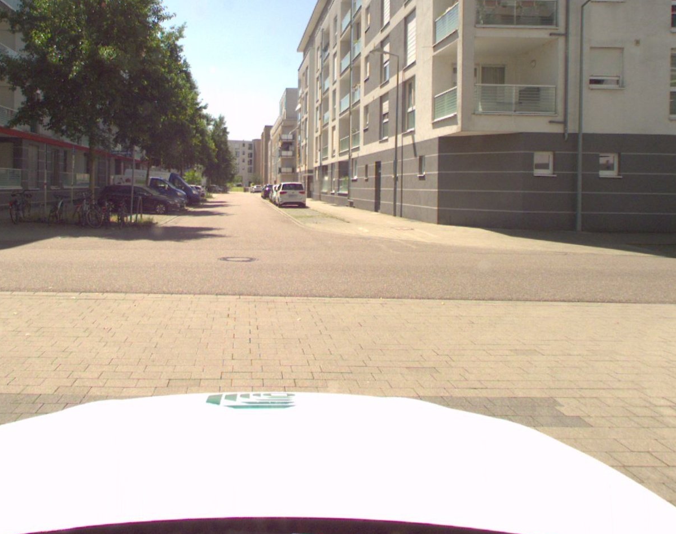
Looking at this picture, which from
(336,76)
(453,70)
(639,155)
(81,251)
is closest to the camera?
(81,251)

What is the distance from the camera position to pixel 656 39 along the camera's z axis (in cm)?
1878

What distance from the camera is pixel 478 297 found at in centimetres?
812

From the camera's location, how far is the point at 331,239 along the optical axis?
14959 millimetres

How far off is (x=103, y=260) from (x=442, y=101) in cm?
1510

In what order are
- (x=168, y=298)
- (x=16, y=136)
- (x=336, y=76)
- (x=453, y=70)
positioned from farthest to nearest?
(x=336, y=76) > (x=16, y=136) > (x=453, y=70) > (x=168, y=298)

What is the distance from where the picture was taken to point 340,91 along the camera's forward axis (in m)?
39.1

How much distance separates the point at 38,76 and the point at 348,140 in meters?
23.1

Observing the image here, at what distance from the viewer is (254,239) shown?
14410 mm

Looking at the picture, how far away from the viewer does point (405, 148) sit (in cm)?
2391

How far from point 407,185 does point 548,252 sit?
1073 cm

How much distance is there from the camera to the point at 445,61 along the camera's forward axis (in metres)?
20.4

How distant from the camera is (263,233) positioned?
54.7ft

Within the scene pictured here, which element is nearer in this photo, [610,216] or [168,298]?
[168,298]

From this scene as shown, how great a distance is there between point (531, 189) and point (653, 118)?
4550 millimetres

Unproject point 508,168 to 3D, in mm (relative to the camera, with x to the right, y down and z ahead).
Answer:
(5416, -3283, 18932)

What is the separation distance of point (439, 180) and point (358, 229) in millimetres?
4022

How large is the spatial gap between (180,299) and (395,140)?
19.5m

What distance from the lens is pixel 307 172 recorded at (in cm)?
5770

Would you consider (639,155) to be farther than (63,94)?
Yes

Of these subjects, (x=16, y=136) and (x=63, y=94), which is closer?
(x=63, y=94)

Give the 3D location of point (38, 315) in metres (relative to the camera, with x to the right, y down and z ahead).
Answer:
(-3.29, 0.55, 5.68)

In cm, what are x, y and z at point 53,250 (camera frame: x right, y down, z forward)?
(-620, -31, 1114)
